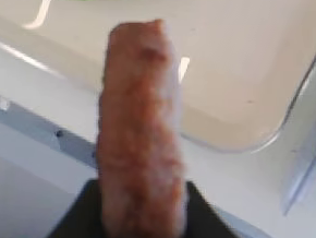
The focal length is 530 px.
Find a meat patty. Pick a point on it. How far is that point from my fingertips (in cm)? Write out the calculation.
Where the fingertips would meet: at (138, 215), depth ≈ 12.2 cm
Meat patty: at (140, 133), depth ≈ 9.1 cm
Forward = object depth − fingertip depth = 9.1 − 12.2 = -3.1 cm
Right of the fingertips ≈ 0.0 cm
Down from the fingertips ≈ -2.0 cm
Total distance = √(forward² + right² + down²) = √((-3.1)² + 0.0² + (-2.0)²) = 3.7 cm
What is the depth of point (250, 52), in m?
0.29
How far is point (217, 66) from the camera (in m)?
0.29
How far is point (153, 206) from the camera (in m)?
0.09
